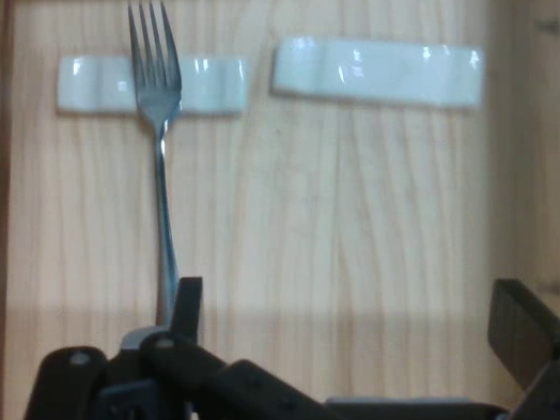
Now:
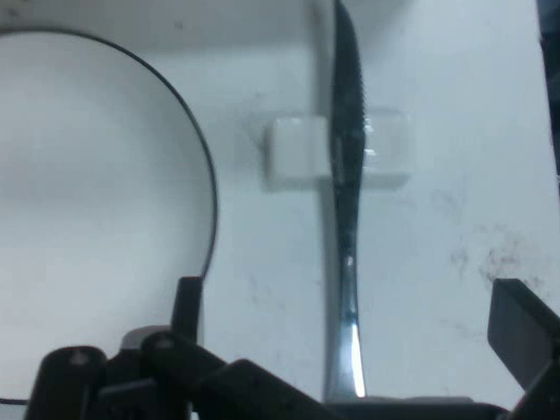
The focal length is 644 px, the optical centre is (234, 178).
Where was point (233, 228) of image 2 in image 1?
out of view
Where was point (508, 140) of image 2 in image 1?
out of view
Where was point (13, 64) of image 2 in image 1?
out of view
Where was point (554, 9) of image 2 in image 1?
out of view
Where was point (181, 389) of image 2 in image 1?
on the gripper
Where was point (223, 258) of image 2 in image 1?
out of view
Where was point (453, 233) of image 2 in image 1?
out of view
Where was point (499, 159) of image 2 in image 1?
out of view
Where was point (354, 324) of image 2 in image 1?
out of view
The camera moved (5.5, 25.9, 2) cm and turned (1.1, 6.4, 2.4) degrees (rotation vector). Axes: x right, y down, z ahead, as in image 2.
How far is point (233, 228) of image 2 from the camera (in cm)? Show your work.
Same point in image 1: out of view, so can't triangulate
Estimated depth ≈ 32.4 cm
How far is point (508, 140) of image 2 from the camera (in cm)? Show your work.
Same point in image 1: out of view, so can't triangulate
Estimated depth ≈ 32.7 cm
